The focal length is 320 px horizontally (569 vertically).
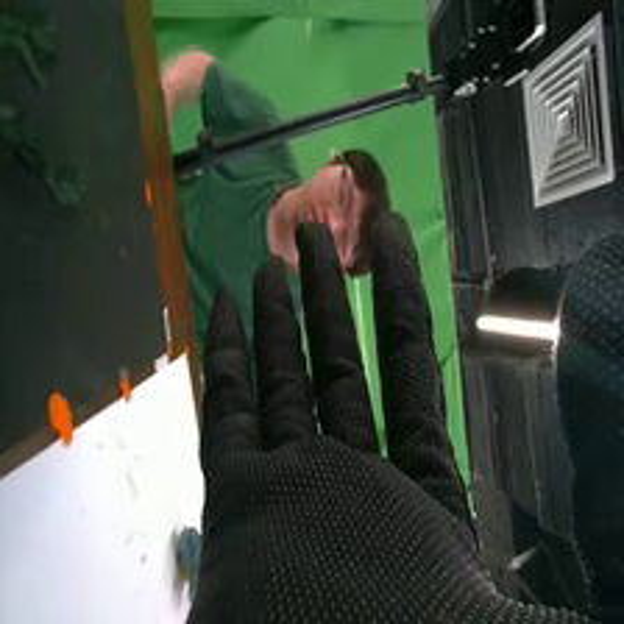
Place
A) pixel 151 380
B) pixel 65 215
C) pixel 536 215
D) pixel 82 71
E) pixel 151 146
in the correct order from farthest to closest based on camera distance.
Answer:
pixel 536 215
pixel 151 146
pixel 151 380
pixel 82 71
pixel 65 215

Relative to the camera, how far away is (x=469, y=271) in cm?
274.0

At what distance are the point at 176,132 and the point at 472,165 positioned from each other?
2.31 metres

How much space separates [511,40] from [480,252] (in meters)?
2.36

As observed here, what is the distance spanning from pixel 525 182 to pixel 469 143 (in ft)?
1.96

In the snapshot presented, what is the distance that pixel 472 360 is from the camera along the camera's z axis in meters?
2.77

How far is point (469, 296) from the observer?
2756 millimetres

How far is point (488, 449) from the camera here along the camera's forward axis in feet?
8.60

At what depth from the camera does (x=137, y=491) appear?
0.922 ft

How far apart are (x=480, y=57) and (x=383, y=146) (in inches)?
41.82

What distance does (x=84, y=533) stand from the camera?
8.20 inches

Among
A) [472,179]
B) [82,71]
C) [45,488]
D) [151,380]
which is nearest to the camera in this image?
[45,488]

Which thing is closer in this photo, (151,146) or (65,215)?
(65,215)

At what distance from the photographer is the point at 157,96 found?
0.49 meters

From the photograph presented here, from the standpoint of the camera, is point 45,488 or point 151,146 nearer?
point 45,488

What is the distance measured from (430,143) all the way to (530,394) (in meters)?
1.35

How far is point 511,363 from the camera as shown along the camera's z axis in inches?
91.11

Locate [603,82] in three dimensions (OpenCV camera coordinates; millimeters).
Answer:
(1459, -649, 1585)

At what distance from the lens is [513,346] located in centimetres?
229.0

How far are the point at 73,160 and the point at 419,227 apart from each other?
151.1 cm

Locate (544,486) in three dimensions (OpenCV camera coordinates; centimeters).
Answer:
(154.7, 66.9, 210.1)

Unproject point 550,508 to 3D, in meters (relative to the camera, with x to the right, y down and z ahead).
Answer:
(1.563, 0.743, 2.072)

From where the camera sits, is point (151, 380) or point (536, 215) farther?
point (536, 215)
